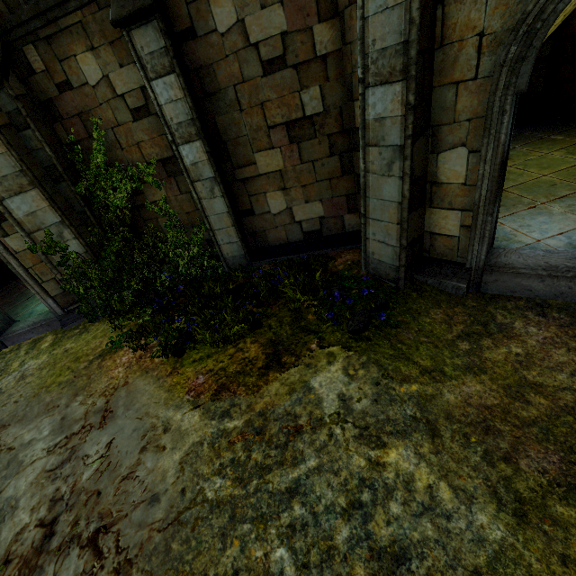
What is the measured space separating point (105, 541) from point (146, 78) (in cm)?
717

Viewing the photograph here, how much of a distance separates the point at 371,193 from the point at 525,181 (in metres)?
5.22

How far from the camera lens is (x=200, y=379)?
4.87m

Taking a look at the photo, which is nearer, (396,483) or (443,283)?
(396,483)

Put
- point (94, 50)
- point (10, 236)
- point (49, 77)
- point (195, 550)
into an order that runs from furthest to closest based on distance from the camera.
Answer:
point (10, 236) → point (49, 77) → point (94, 50) → point (195, 550)

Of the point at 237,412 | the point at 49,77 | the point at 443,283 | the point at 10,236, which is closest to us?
the point at 237,412

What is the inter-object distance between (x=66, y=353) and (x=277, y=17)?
27.0ft

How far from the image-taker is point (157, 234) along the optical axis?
788cm

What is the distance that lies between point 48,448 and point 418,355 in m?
5.98

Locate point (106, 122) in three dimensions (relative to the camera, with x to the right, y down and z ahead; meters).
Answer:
(-4.09, -3.72, 6.49)

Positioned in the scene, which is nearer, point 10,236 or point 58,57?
point 58,57

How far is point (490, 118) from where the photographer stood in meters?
3.74

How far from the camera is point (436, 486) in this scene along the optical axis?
3.02m

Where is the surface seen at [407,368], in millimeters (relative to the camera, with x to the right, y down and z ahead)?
(1697, 1146, 4098)

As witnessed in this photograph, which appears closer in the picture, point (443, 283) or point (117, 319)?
point (443, 283)

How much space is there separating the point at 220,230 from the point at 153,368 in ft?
11.2

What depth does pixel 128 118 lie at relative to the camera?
6371mm

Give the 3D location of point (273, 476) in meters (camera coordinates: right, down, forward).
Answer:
(-0.17, 2.21, 3.38)

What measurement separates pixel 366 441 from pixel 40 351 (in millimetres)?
8143

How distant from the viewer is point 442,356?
418 centimetres

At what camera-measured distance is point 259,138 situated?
244 inches

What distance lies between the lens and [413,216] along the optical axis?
4.91m

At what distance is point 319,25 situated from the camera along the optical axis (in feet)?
16.6
